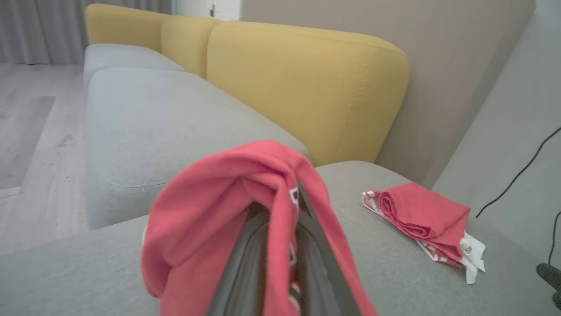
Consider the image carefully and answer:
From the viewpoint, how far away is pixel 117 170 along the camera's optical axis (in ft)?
1.322

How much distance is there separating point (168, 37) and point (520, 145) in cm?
240.2

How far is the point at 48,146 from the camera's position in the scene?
0.969 meters

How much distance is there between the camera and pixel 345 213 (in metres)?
0.354

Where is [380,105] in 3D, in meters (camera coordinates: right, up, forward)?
(0.310, 0.194, 0.662)

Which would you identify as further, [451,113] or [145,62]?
[145,62]

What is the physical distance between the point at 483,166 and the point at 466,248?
742 millimetres

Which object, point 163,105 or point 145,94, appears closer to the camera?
point 163,105

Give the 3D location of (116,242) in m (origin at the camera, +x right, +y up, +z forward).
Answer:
(-0.193, -0.087, 0.245)

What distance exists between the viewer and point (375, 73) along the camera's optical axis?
590 millimetres

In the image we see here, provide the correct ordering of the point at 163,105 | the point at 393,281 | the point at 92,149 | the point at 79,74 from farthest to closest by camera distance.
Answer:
1. the point at 79,74
2. the point at 163,105
3. the point at 92,149
4. the point at 393,281

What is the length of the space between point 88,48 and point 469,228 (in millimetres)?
2491

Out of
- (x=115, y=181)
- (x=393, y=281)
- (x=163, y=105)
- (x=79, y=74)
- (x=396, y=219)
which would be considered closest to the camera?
(x=393, y=281)

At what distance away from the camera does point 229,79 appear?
112.1 centimetres

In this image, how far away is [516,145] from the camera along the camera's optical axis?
741 millimetres

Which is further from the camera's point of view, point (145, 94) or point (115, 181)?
point (145, 94)

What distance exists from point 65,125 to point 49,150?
31.7 cm

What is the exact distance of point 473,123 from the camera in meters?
0.823

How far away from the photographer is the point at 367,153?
76.8 centimetres

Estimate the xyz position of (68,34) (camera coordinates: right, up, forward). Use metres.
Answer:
(-2.375, 1.495, 2.235)

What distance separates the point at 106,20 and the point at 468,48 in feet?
8.596

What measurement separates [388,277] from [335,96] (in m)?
0.510

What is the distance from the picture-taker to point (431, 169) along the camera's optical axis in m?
0.757
